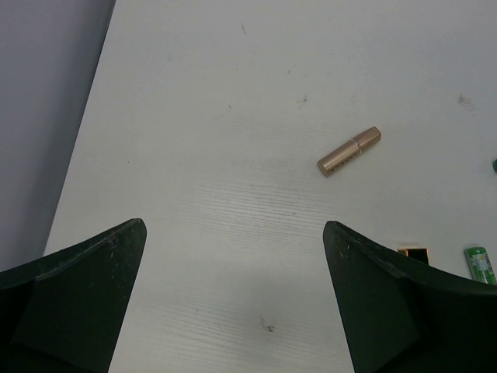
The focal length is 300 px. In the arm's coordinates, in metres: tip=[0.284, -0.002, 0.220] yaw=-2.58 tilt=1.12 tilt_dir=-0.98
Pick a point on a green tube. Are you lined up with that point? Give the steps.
Green tube: at (478, 260)
Where the gripper would land if lowered vertically: (251, 248)
Gap right in the image ≈ 0.241 m
Gap up in the image ≈ -0.012 m
Image right, in the arm's axes = (cos(yaw), sin(yaw)) = (cos(-2.58), sin(-2.58)) = (-0.846, -0.533)
Image up, in the arm's axes = (-sin(yaw), cos(yaw)) = (0.533, -0.846)
Move = gap right * image right + gap up * image up = 0.241 * (-0.846, -0.533) + (-0.012) * (0.533, -0.846) = (-0.210, -0.118) m
Target = tip + move = (0.284, -0.002) + (-0.210, -0.118) = (0.074, -0.120) m
Distance to move = sqrt((-0.210)^2 + (-0.118)^2) = 0.241 m
Lined up (within 0.02 m)? 0.241 >= 0.02, so no
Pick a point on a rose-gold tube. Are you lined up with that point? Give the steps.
Rose-gold tube: at (366, 139)
Where the gripper would land if lowered vertically: (251, 248)
Gap right in the image ≈ 0.134 m
Gap up in the image ≈ 0.123 m
Image right, in the arm's axes = (cos(yaw), sin(yaw)) = (cos(-2.58), sin(-2.58)) = (-0.846, -0.533)
Image up, in the arm's axes = (-sin(yaw), cos(yaw)) = (0.533, -0.846)
Move = gap right * image right + gap up * image up = 0.134 * (-0.846, -0.533) + 0.123 * (0.533, -0.846) = (-0.048, -0.175) m
Target = tip + move = (0.284, -0.002) + (-0.048, -0.175) = (0.236, -0.177) m
Distance to move = sqrt((-0.048)^2 + (-0.175)^2) = 0.181 m
Lined up (within 0.02 m)? 0.181 >= 0.02, so no
